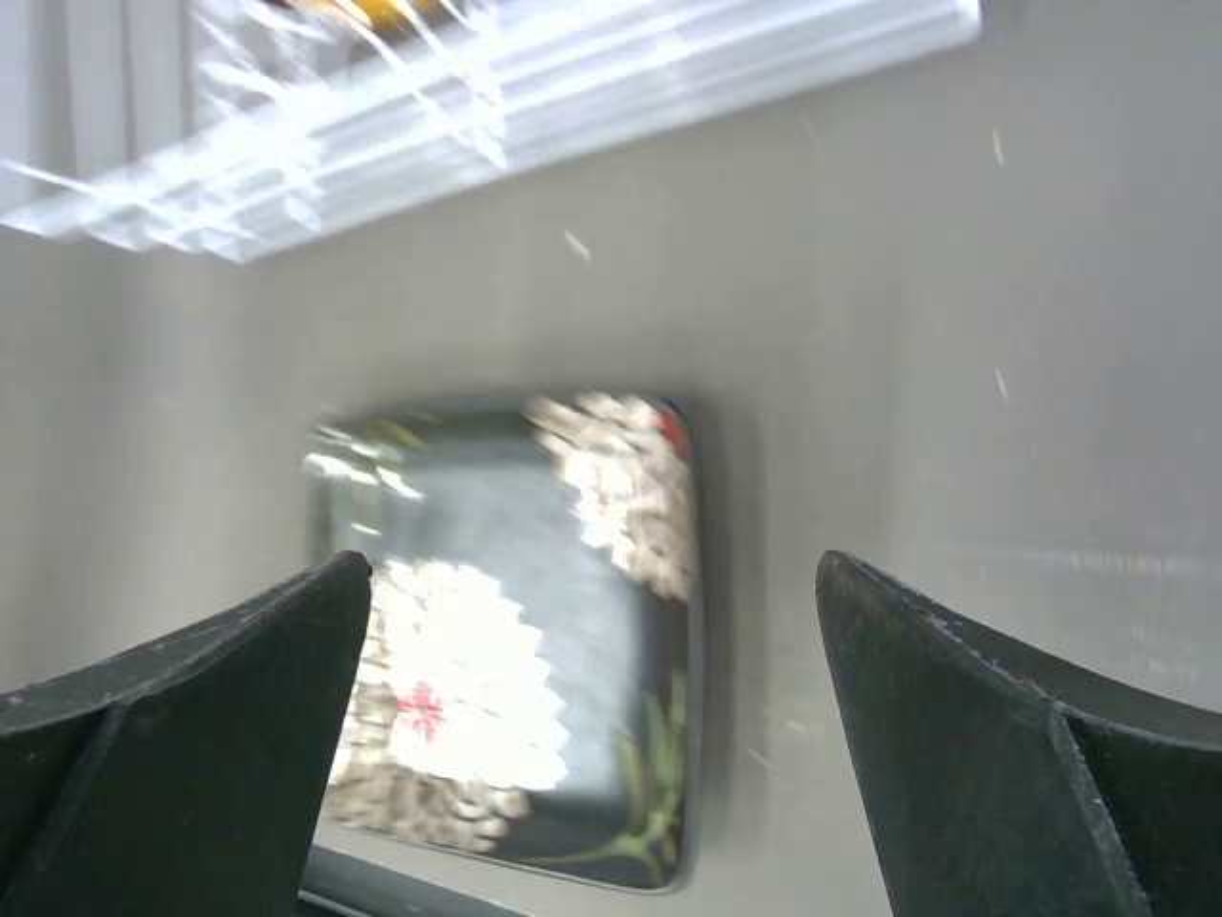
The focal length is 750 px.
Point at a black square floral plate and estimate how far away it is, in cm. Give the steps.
Location: (520, 726)
Endpoints: (495, 403), (520, 865)
Size in the image = √((520 - 495)² + (865 - 403)²) = 463 px
Actual size ≈ 19.3 cm
Distance = focal length × actual size / size in the image = 750 × 19.3 / 463 = 31.3 cm
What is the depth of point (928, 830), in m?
0.099
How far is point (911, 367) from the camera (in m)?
0.277
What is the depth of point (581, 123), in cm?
33.5
